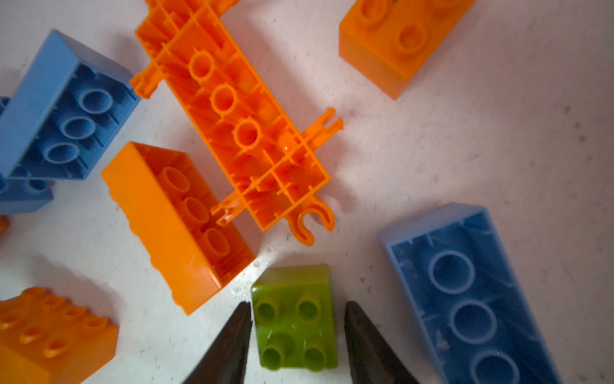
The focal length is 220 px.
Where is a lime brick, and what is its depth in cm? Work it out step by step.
Pixel: (291, 292)
Edges: (255, 323), (333, 315)
Span in pixels = sqrt((333 - 255)^2 + (323 - 315)^2) = 78 px
Physical span: about 3.0 cm
Depth = focal length * physical span / span in pixels = 220 * 3.0 / 78 = 8.5 cm
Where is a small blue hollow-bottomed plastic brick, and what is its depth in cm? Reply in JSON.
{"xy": [480, 332], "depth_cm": 7.0}
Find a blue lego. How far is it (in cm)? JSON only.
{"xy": [69, 108], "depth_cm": 9.9}
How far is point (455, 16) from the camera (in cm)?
7.0
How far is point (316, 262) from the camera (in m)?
0.101
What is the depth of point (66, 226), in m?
0.131
